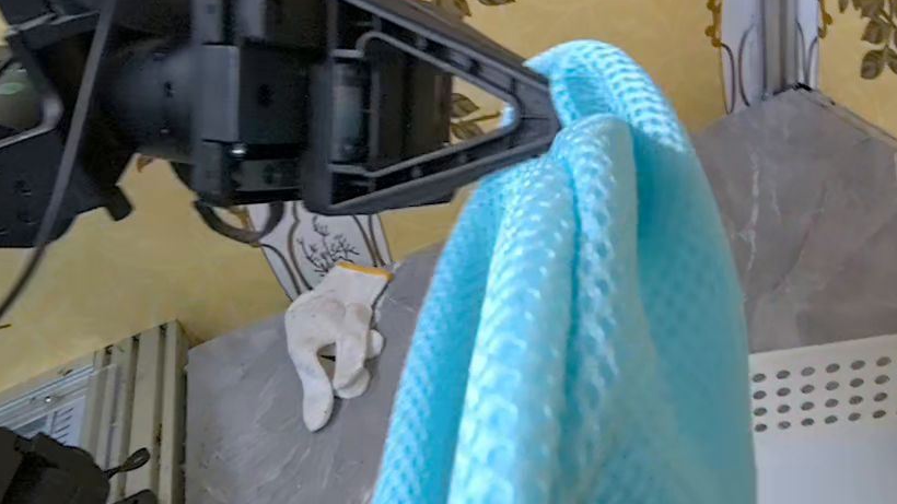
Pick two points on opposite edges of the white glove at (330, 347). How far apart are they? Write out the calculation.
Real size: about 9.0 cm
Endpoints: (288, 343), (379, 352)
Size in the image = sqrt((379 - 288)^2 + (352 - 343)^2) = 91 px
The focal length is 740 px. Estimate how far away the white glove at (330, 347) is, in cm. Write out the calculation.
Distance from the camera = focal length * real size / size in the image = 740 * 9.0 / 91 = 73.2 cm
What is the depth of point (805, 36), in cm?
80.1
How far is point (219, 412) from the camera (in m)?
0.676
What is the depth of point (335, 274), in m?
0.771
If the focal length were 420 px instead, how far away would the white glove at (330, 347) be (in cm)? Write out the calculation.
Distance from the camera = focal length * real size / size in the image = 420 * 9.0 / 91 = 41.5 cm
